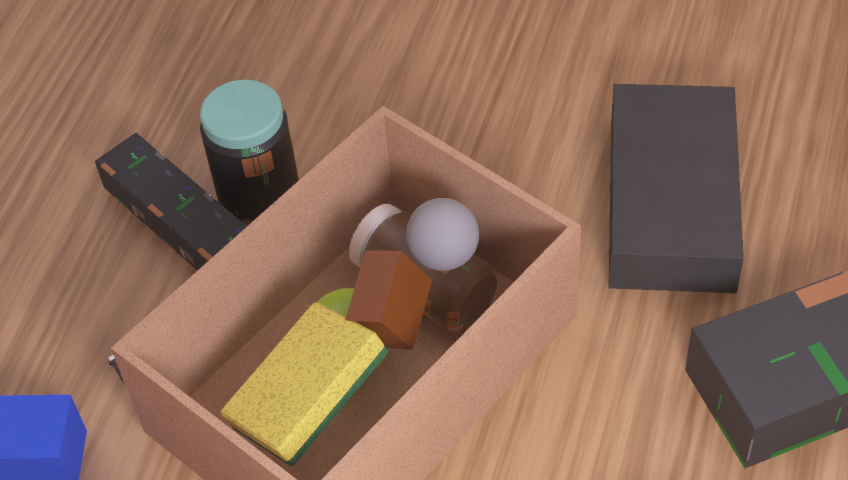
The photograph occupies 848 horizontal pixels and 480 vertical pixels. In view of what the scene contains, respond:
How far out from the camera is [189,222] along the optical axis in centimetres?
127.6

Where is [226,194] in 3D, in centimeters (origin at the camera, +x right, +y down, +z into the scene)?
(-16.9, -3.9, 129.9)

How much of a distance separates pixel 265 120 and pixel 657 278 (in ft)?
1.135

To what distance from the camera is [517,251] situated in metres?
1.227

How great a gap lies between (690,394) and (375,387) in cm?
24.8

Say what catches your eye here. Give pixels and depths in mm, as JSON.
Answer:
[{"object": "block", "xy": [390, 298], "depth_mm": 1118}, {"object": "sponge", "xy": [304, 383], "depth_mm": 1101}]

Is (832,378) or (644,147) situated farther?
(644,147)

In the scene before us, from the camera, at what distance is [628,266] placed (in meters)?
1.232

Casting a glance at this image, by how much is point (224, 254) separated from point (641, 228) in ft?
1.111

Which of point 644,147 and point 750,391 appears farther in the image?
point 644,147

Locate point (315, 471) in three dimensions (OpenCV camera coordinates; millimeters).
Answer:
(-83, 178, 1166)

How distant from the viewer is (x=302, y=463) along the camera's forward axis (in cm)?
117.1

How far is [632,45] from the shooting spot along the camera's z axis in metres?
1.426

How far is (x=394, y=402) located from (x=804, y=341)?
12.56 inches

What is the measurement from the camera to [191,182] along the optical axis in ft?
4.274

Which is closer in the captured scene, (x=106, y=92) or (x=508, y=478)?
(x=508, y=478)

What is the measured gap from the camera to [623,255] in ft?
4.004

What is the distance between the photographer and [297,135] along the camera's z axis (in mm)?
1380
